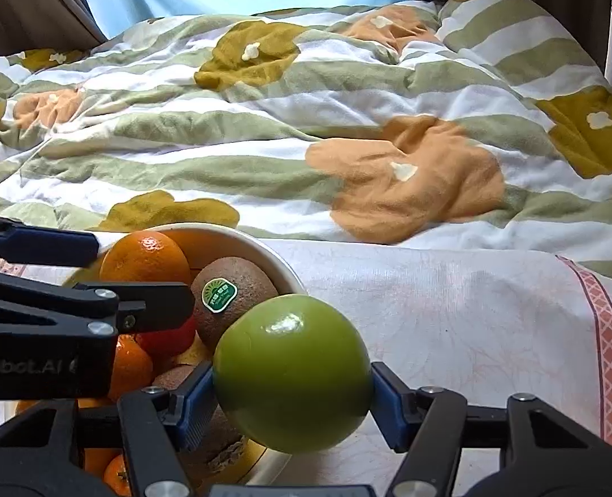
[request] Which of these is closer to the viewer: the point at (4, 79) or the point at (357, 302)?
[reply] the point at (357, 302)
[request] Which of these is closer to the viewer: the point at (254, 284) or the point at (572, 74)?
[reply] the point at (254, 284)
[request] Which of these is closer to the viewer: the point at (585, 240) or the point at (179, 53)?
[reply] the point at (585, 240)
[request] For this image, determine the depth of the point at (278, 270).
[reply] ~23.2 centimeters
